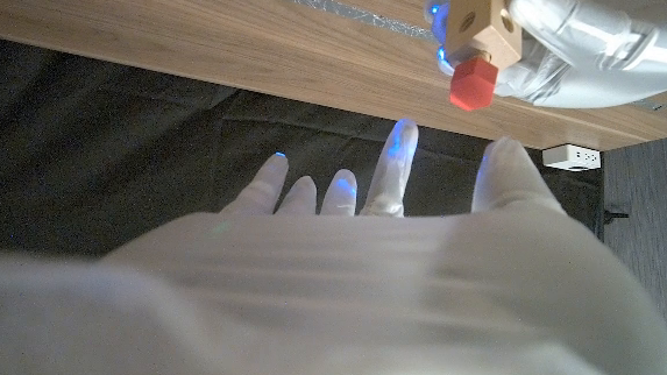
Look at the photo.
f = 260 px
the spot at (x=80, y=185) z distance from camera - 462 mm
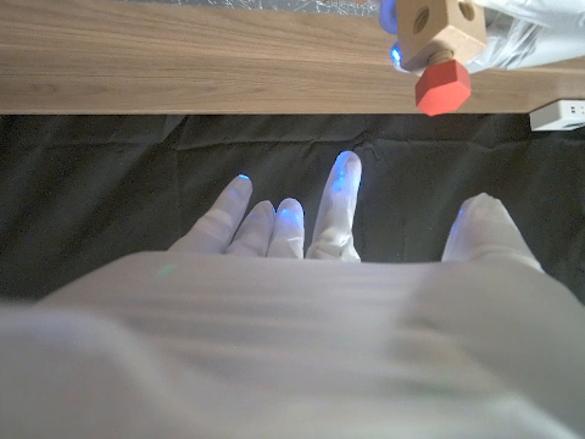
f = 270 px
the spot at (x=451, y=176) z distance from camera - 668 mm
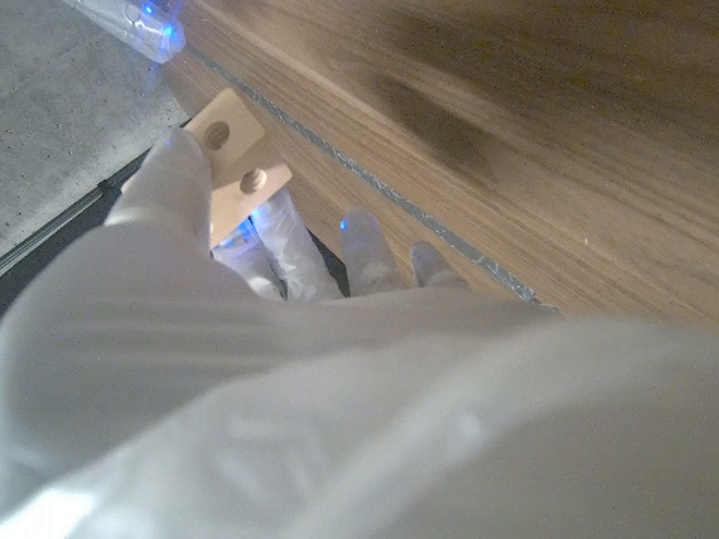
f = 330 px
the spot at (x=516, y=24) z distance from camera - 162 mm
